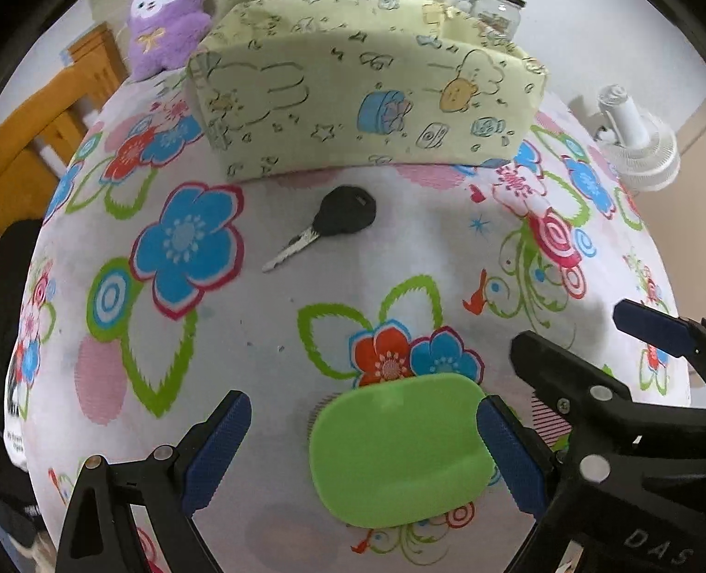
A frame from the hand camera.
the black-headed key at (340, 218) distance to camera ... 156 millimetres
straight-line distance the pale green patterned open box at (359, 106) to the flowered tablecloth at (276, 324) ... 121 millimetres
the point at (164, 359) vs the point at (526, 326) nearer ... the point at (164, 359)
the pale green patterned open box at (359, 106) z-depth ... 128 millimetres
distance between the black-headed key at (340, 218) and the point at (164, 229) ... 115 millimetres
